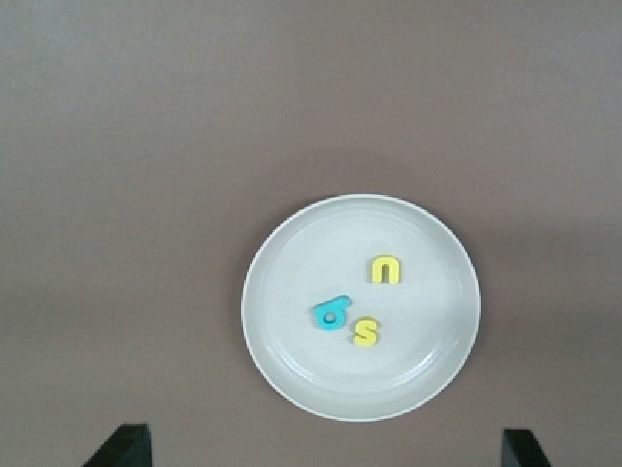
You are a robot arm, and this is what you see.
the plate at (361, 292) horizontal offset from tool tip (cm) ... right: 0.6
forward TCP travel left to the plate (cm) ... 34.4
